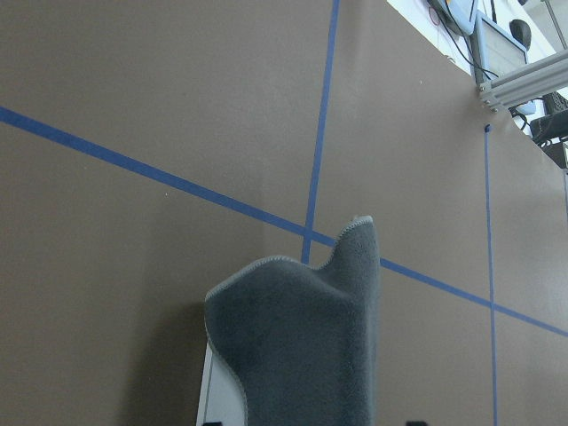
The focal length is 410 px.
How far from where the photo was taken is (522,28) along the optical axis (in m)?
1.260

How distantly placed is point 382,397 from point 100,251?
34.0 centimetres

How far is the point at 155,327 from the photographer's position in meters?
0.317

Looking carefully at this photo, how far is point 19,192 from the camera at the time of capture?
0.905 ft

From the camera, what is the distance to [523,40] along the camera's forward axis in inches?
49.09

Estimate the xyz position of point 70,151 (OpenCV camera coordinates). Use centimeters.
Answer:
(-15.6, -4.7, 30.1)

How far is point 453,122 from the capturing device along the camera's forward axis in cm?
69.0

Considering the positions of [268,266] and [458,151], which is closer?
[268,266]

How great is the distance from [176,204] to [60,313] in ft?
0.387

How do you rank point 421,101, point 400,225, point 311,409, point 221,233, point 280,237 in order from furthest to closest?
point 421,101, point 400,225, point 280,237, point 221,233, point 311,409

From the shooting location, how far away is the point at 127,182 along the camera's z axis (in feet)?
1.061

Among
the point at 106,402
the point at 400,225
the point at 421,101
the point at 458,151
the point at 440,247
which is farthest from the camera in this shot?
the point at 458,151

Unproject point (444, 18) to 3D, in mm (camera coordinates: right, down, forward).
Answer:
(375, -463, 966)

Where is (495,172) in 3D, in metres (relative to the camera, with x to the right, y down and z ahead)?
(0.389, -0.079, 0.760)

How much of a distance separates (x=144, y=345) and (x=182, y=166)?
149mm

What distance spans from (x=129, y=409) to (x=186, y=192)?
0.172m

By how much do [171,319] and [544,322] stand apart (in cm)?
74.8

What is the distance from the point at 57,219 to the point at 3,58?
0.118 meters

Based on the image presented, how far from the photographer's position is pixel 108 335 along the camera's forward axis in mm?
295

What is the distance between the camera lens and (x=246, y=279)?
12.21 inches

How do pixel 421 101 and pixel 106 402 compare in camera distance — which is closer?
pixel 106 402

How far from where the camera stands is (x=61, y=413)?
268mm

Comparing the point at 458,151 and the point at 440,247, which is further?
the point at 458,151
